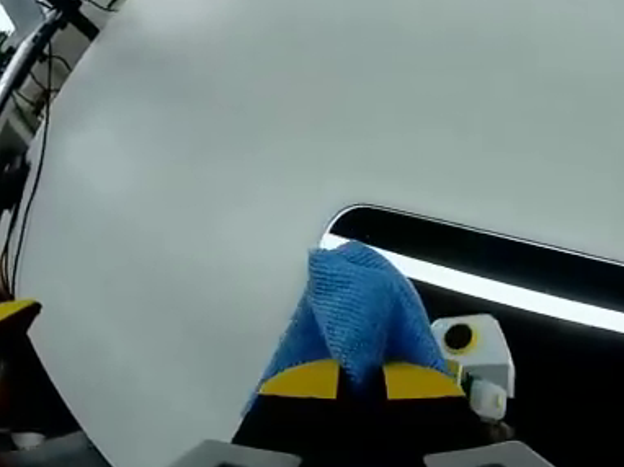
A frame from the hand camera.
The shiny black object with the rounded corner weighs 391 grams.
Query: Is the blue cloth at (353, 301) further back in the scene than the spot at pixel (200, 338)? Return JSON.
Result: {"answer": false}
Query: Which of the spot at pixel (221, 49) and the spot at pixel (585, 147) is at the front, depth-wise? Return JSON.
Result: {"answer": "spot at pixel (585, 147)"}
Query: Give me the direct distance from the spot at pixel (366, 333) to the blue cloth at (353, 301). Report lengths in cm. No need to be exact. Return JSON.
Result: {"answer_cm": 1}
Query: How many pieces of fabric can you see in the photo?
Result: There is one piece of fabric.
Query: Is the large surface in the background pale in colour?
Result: Yes, it is.
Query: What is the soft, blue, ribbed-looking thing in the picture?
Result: It is a cloth.
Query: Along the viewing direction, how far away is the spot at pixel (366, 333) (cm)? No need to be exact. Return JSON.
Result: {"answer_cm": 10}
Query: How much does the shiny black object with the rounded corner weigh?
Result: It weighs 391 grams.
